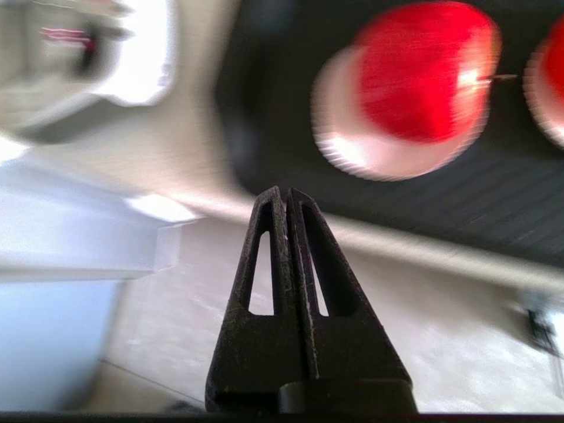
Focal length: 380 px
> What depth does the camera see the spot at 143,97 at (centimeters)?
Close to 29.8 cm.
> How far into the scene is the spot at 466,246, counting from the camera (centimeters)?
About 27.3 cm from the camera.
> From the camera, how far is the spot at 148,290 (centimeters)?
I'd say 124.6 cm.
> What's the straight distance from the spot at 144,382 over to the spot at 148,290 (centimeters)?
I'd say 29.8 cm.
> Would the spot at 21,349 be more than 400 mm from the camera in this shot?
yes
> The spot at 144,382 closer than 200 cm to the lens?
yes
